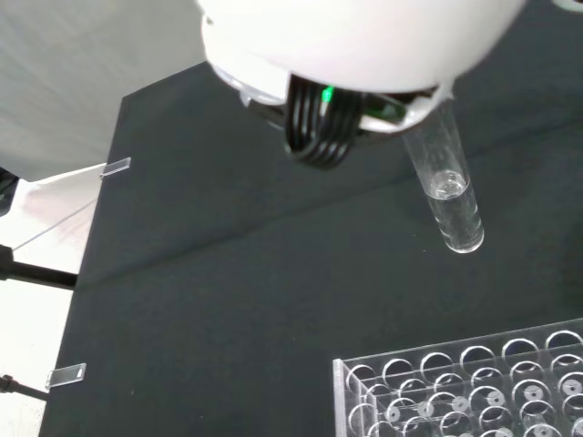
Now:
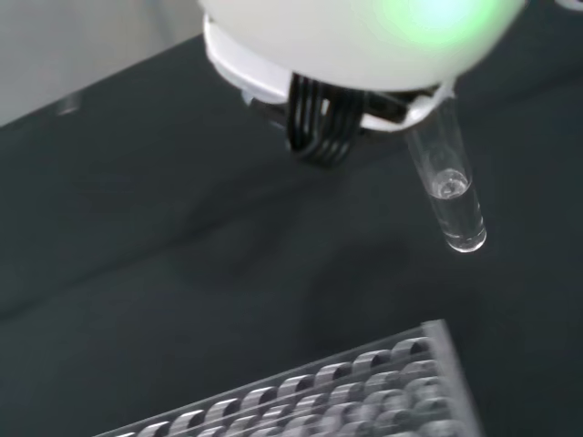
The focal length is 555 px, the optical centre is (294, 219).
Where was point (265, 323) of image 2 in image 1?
[509, 271]
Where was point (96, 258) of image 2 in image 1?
[309, 192]
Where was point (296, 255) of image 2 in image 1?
[543, 202]
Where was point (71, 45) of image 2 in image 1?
out of view
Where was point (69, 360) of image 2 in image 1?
[290, 287]
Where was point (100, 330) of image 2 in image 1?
[320, 261]
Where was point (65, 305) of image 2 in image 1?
[281, 235]
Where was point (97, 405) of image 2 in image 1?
[323, 333]
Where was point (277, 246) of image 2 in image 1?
[518, 192]
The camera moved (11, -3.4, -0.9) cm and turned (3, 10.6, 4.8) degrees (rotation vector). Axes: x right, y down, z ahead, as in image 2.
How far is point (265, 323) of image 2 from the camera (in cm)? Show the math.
Match in image 1: (509, 271)
Lens distortion: small
Corrected for the turn = (509, 271) rotated by (-3, -10.6, -4.8) degrees = (403, 284)
Parallax in x = 403 - 265 = 138 px
Pixels from centre = 403 - 294 = 109 px
Depth = (focal length × move right - pixels from centre × move ahead) / parallax = (555 × 11 - 109 × (-0.9)) / 138 = (6105 - (-98.1)) / 138 = 6203.1 / 138 = 45.0 cm
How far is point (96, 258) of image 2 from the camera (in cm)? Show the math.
Match in image 1: (309, 192)
Lens distortion: small
Corrected for the turn = (309, 192) rotated by (-3, -10.6, -4.8) degrees = (205, 224)
Parallax in x = 205 - 96 = 109 px
Pixels from centre = 205 - 294 = -89 px
Depth = (focal length × move right - pixels from centre × move ahead) / parallax = (555 × 11 - (-89) × (-0.9)) / 109 = (6105 - 80.1) / 109 = 6024.9 / 109 = 55.3 cm
